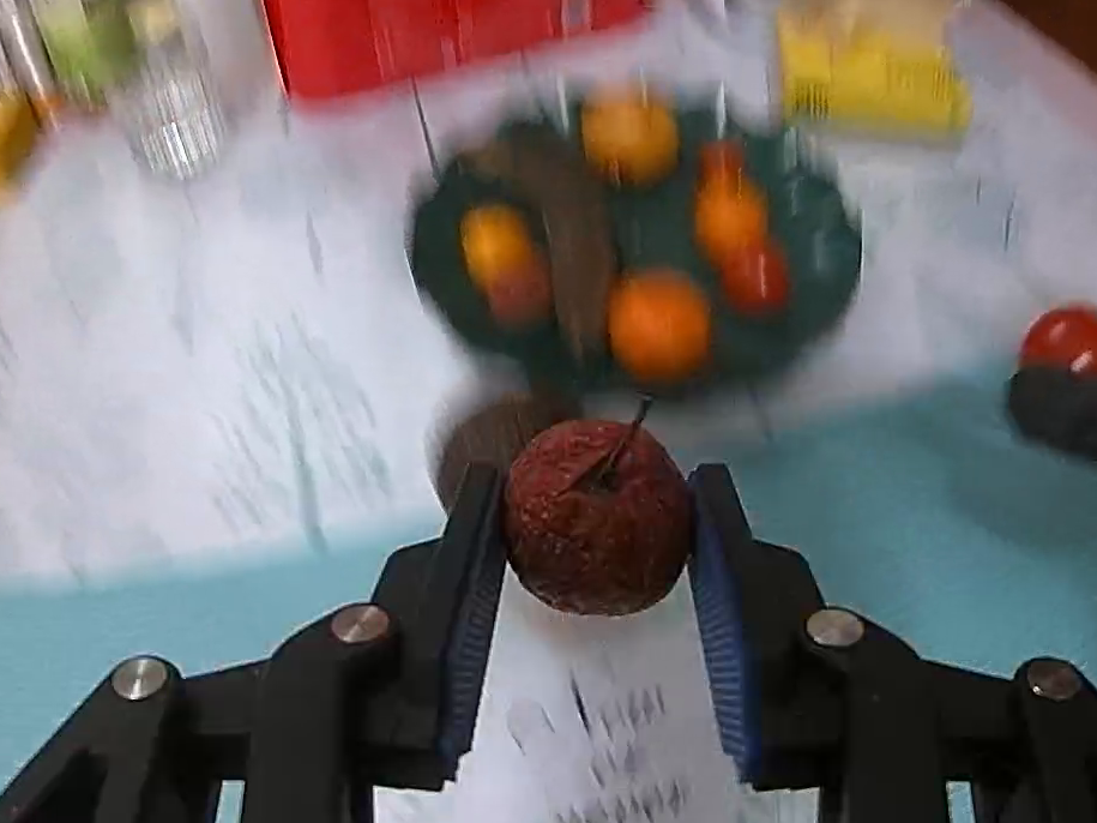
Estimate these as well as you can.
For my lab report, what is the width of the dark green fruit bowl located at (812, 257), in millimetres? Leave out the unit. 239
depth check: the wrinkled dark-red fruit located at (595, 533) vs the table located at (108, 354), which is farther table
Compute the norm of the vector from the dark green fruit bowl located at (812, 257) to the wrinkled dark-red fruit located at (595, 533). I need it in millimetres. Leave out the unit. 305
